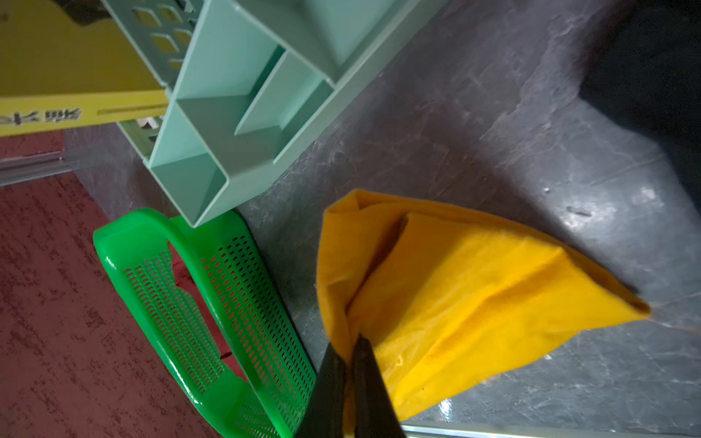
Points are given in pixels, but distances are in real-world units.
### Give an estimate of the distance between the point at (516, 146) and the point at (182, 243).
The vector from the point at (516, 146) to the point at (182, 243) has a length of 281 mm.

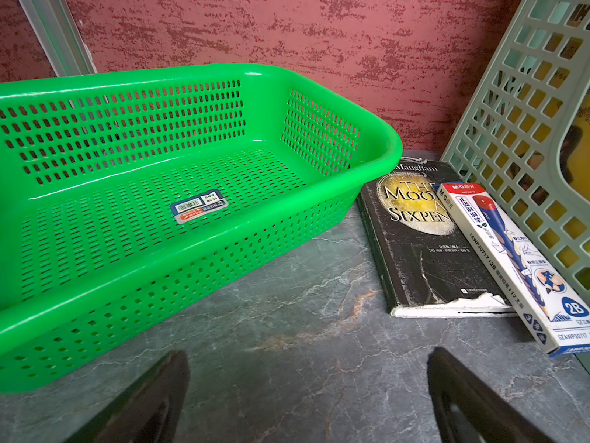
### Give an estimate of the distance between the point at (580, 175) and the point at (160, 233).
The vector from the point at (580, 175) to the point at (160, 233) has a length of 385 mm.

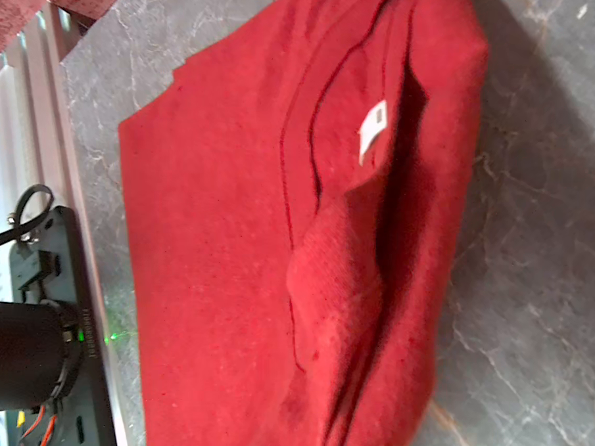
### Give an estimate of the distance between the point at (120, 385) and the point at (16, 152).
The vector from the point at (120, 385) to the point at (16, 152) has a length of 244 mm.

